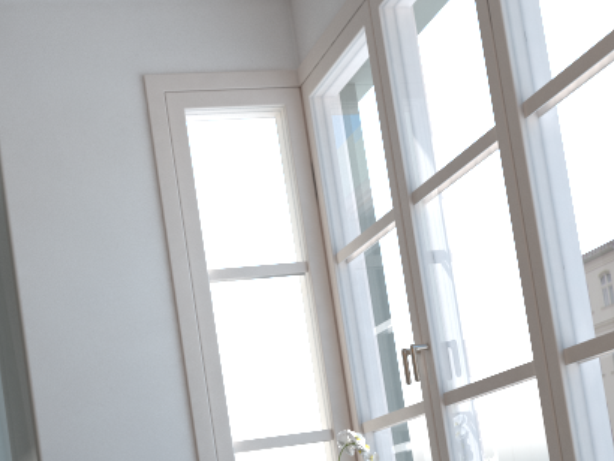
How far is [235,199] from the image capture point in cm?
3223

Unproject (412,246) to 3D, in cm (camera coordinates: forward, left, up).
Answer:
(347, -28, -4)

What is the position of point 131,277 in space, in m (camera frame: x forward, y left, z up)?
(4.00, 0.52, -0.14)

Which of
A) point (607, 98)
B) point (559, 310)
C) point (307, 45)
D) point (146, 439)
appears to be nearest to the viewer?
point (146, 439)

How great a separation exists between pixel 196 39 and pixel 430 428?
4.99ft

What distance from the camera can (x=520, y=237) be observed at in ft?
9.38

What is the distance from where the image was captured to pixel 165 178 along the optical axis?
13.4ft

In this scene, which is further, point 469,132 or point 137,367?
point 469,132

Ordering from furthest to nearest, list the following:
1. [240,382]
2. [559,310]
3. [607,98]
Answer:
[240,382], [607,98], [559,310]

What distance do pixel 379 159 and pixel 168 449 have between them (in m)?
23.8

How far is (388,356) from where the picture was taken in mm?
34869

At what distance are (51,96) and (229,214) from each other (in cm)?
2807

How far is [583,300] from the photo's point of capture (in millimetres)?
33871

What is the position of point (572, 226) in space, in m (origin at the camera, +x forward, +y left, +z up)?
(34.01, -6.83, 0.10)

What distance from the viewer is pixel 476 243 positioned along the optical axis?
88.7 ft

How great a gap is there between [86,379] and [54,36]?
3.41ft

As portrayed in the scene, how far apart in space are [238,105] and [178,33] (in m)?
0.28

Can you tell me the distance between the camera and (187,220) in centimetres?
409

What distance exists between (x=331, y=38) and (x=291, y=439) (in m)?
1.20

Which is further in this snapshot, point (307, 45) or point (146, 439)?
point (307, 45)

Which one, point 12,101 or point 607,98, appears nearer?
point 12,101

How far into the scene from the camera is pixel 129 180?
13.4 feet

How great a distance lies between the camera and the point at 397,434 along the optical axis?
3450cm
